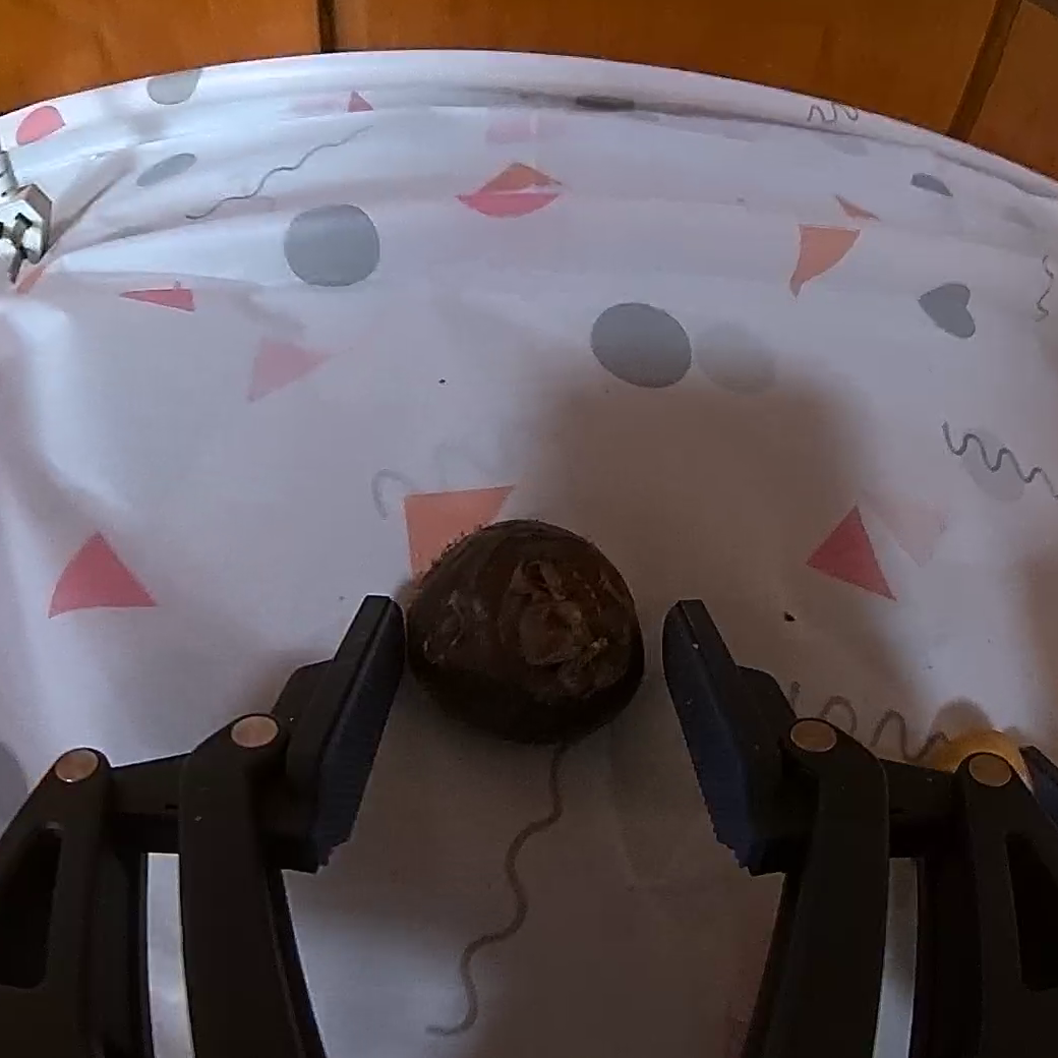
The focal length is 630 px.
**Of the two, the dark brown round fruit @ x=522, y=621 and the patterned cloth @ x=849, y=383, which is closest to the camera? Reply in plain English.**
Between the patterned cloth @ x=849, y=383 and the dark brown round fruit @ x=522, y=621, the nearer to the camera turns out to be the dark brown round fruit.

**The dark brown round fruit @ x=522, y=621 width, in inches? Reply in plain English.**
The physical width of the dark brown round fruit @ x=522, y=621 comes out to 1.7 in.

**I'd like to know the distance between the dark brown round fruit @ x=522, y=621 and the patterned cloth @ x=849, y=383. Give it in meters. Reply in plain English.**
The distance from the dark brown round fruit @ x=522, y=621 to the patterned cloth @ x=849, y=383 is 0.139 m.

